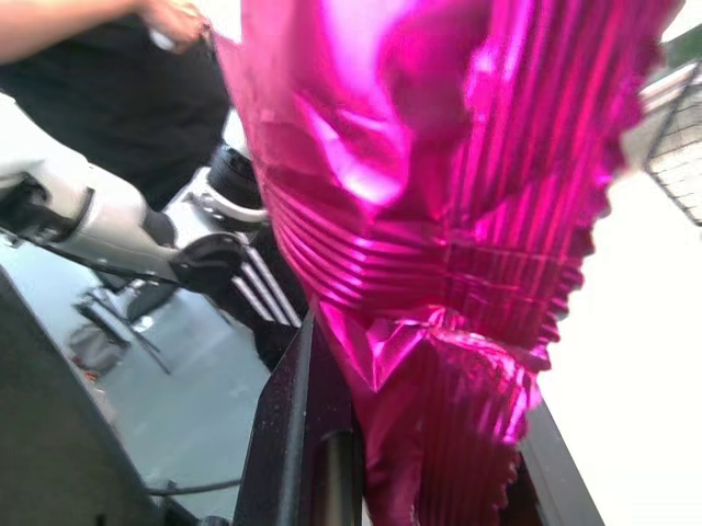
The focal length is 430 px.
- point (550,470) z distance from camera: 6.6 cm
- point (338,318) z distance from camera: 6.1 cm
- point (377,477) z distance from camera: 6.4 cm
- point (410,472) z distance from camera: 6.3 cm
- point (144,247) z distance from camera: 31.0 cm
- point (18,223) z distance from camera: 25.7 cm
